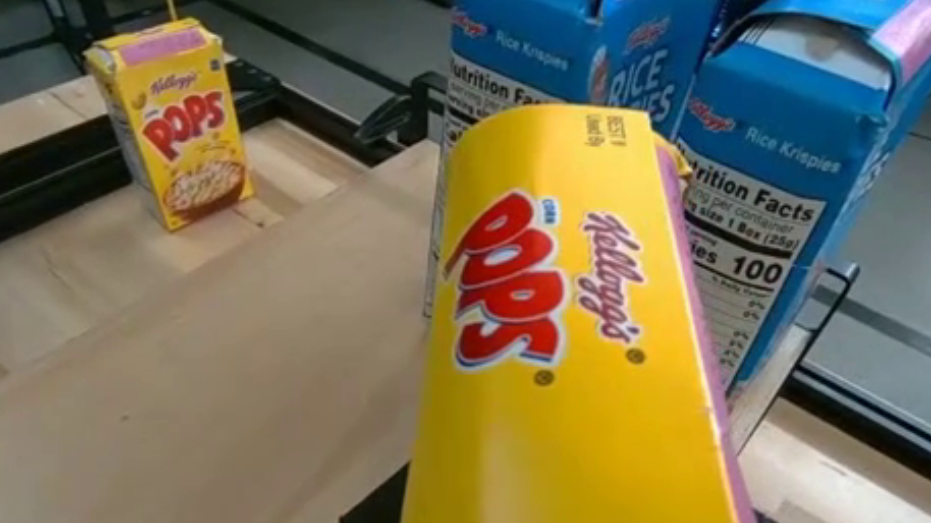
Someone directly in front of the camera, looking back at it, wants to face the yellow cereal box at (159, 66). Should they turn left or right? Answer: right
To approach the blue box at (819, 74), should a gripper at the image's centre head left or right in the picture? Answer: right
The blue box at (819, 74) would end up on which side, left or right, if the picture were turned through 180°? Answer: left
